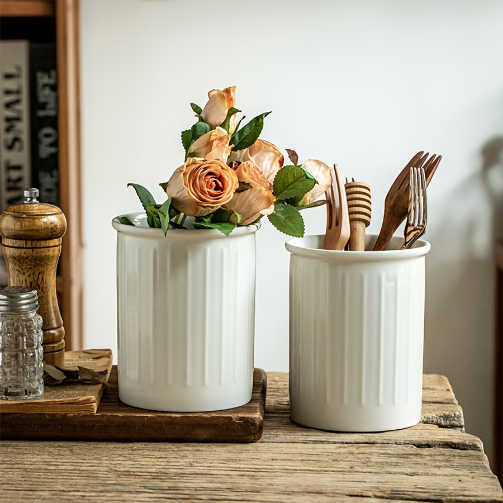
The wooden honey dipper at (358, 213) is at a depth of 94 centimeters.
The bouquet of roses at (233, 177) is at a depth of 87 centimeters.
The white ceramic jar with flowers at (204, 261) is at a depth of 90 centimeters.
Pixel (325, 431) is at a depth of 93 centimeters.
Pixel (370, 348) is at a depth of 91 centimeters.
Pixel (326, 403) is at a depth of 92 centimeters.
